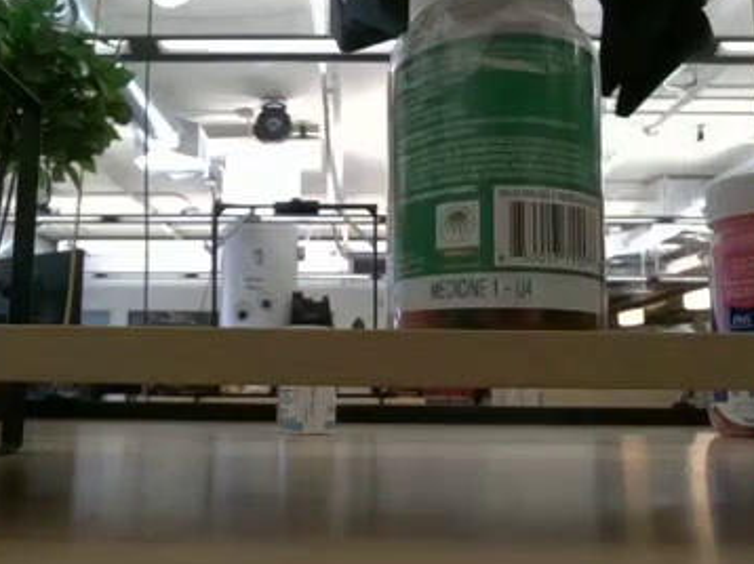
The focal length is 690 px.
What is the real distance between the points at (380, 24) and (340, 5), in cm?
3.0
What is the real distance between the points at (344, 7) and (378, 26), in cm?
3.2
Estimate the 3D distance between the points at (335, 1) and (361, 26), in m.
0.023
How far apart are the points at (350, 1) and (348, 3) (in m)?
0.001
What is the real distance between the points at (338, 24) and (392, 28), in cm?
2.6
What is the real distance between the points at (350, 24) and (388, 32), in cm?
2.4
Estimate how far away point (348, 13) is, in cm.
29.8
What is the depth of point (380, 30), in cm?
32.1
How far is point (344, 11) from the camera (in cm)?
29.7
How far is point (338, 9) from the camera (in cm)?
30.4
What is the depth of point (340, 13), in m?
0.303
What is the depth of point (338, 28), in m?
0.314
